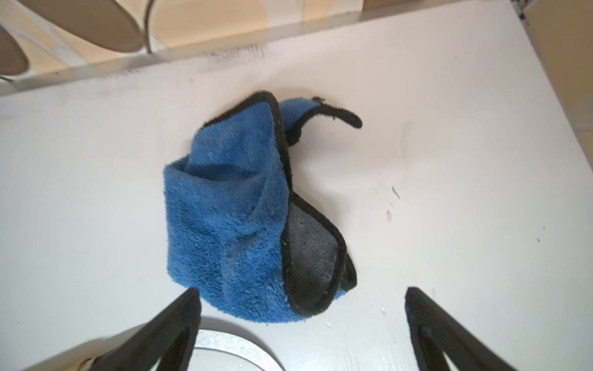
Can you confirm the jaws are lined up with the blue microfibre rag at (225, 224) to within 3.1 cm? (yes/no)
no

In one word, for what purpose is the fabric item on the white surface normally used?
Cleaning

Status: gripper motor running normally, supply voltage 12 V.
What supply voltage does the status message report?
The reported supply voltage is 12 V.

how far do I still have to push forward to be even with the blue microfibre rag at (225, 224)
around 6.6 cm

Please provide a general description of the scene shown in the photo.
A crumpled blue cloth with dark edging lies on a white surface, with two dark gripper fingers visible at the lower edge of the view. Part of a pale, round-edged object appears at the bottom left, and a patterned surface runs along the top.

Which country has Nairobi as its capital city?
Nairobi is the capital city of Kenya.

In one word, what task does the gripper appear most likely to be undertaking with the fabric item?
Folding

